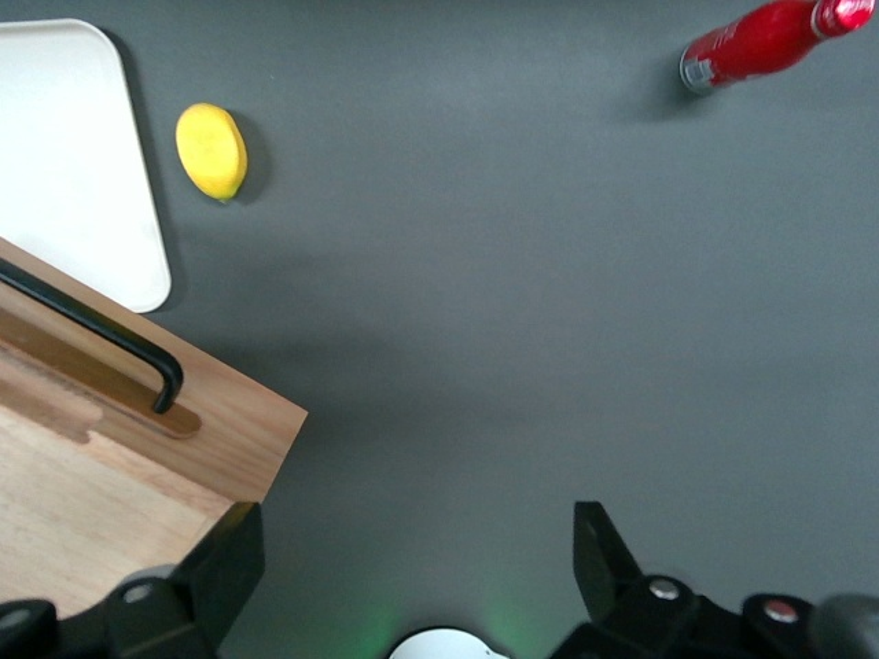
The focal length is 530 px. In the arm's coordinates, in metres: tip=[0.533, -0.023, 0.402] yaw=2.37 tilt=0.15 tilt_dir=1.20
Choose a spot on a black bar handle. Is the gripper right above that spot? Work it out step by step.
Black bar handle: at (77, 312)
Where the gripper would land: (414, 276)
Offset right in the image ≈ -0.174 m
Offset up in the image ≈ 0.034 m, after correcting for the viewing angle (in raw pixels, the point is below the landing spot)
Image right, in the arm's axes = (cos(yaw), sin(yaw)) = (cos(2.37), sin(2.37)) = (-0.717, 0.697)
Image up, in the arm's axes = (-sin(yaw), cos(yaw)) = (-0.697, -0.717)
Move = offset right × image right + offset up × image up = -0.174 × (-0.717, 0.697) + 0.034 × (-0.697, -0.717) = (0.101, -0.146) m
Goal = tip + move = (0.533, -0.023) + (0.101, -0.146) = (0.634, -0.169) m
Distance to move = √(0.101² + (-0.146)²) = 0.178 m
Lined up (within 0.02 m)? 0.178 ≥ 0.02, so no
